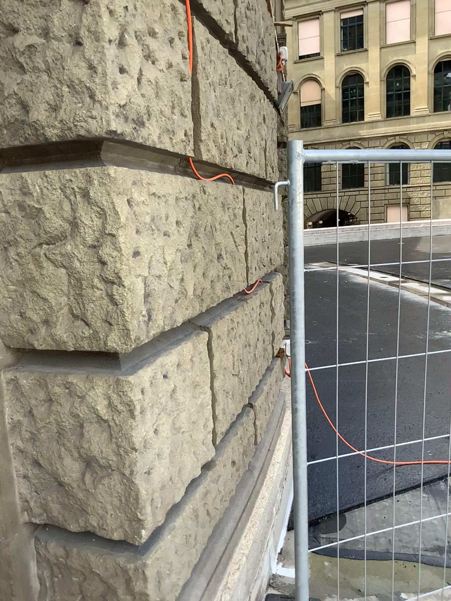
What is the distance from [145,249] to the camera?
130cm

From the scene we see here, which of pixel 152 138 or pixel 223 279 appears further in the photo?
pixel 223 279

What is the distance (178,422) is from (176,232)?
571mm

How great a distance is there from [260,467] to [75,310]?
1.61 metres

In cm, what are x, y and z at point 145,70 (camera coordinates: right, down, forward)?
(-21, -59, 129)

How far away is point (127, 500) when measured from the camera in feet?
4.25

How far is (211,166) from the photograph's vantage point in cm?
184

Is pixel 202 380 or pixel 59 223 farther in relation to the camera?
pixel 202 380

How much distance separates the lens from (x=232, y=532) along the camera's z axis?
2.04 m

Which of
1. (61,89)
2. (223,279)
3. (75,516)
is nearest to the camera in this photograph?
(61,89)

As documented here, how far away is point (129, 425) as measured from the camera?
125 cm

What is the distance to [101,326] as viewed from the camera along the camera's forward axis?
1.22 meters

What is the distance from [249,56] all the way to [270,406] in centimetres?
181

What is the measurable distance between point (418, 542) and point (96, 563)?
6.15ft

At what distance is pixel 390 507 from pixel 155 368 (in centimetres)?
209

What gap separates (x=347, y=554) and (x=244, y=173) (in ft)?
6.97

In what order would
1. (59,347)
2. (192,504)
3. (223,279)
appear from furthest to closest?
(223,279) > (192,504) > (59,347)

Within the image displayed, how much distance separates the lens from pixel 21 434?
136cm

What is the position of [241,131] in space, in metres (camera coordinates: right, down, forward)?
(0.07, -0.76, 2.27)

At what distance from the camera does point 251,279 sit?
2412 mm

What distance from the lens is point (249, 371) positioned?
2342 millimetres

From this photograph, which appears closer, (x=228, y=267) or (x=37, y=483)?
(x=37, y=483)

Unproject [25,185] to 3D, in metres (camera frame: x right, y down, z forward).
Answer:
(-0.49, -0.28, 1.22)
